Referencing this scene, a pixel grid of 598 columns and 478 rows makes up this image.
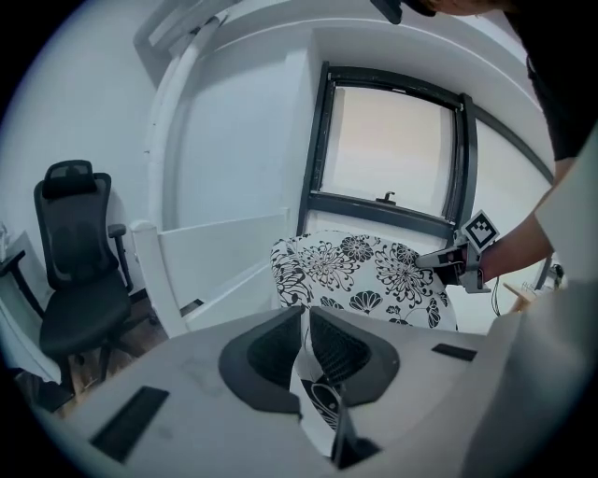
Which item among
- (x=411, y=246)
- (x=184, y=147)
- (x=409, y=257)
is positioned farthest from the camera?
(x=411, y=246)

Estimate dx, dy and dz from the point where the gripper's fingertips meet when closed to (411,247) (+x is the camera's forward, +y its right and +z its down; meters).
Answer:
(0.627, 0.675, 0.002)

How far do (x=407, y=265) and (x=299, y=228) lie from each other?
1.970 feet

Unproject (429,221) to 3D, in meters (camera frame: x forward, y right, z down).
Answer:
(0.629, 0.725, -0.097)

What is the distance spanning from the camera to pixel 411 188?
2.022 feet

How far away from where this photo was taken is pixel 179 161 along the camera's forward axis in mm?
555

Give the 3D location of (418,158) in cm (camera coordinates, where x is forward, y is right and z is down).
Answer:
(54.6, 61.0, -42.0)

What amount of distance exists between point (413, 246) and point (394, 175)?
0.44 metres

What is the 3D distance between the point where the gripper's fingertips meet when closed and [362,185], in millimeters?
736

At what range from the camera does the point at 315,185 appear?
2.431ft

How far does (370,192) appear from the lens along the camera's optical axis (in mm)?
686

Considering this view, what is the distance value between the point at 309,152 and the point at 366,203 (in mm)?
401

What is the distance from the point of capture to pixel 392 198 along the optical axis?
66.5cm

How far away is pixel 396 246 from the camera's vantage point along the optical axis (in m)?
0.31

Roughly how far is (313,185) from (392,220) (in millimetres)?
477

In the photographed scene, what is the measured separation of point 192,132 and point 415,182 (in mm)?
1150

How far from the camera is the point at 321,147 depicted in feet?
2.15

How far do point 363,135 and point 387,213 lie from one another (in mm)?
423

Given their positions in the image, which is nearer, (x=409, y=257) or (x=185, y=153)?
(x=409, y=257)

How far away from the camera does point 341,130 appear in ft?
1.96

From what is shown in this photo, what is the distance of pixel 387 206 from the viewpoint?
0.68 meters

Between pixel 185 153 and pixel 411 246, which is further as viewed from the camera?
pixel 411 246

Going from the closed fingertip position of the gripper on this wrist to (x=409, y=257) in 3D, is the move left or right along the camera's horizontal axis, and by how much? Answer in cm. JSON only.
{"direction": "right", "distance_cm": 25.1}

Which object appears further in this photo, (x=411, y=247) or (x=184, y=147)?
(x=411, y=247)

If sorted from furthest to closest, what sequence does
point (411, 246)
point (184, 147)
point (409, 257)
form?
point (411, 246)
point (184, 147)
point (409, 257)

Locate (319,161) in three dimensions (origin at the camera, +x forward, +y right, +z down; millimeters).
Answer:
(688, 98, -413)
